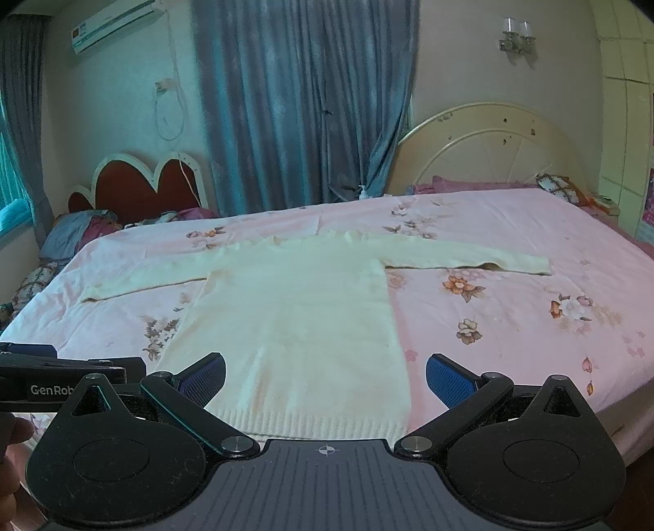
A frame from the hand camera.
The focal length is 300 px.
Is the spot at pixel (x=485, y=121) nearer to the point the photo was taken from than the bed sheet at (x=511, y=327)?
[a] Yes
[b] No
b
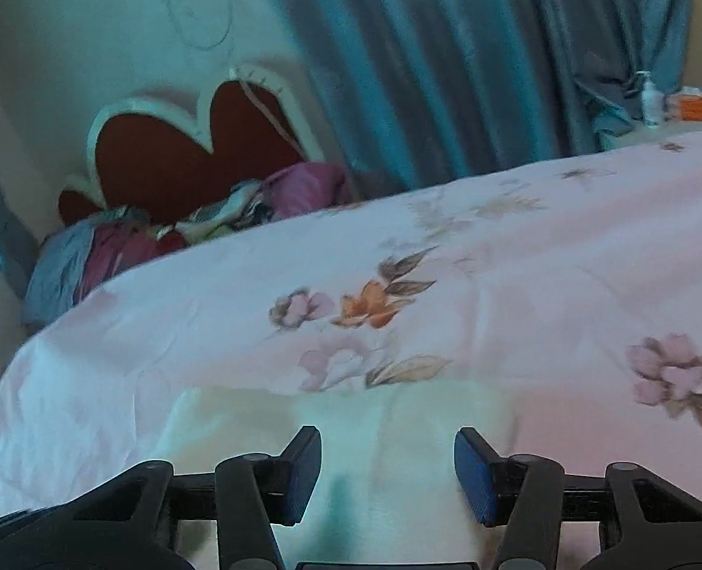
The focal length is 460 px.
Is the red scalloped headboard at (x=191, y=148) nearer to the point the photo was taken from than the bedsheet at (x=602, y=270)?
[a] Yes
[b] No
b
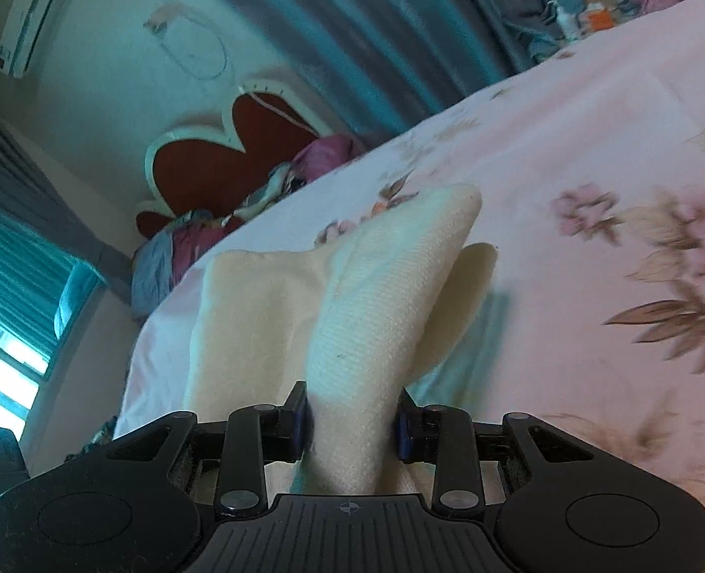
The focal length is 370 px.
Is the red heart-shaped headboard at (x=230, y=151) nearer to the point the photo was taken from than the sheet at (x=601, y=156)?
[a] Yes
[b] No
b
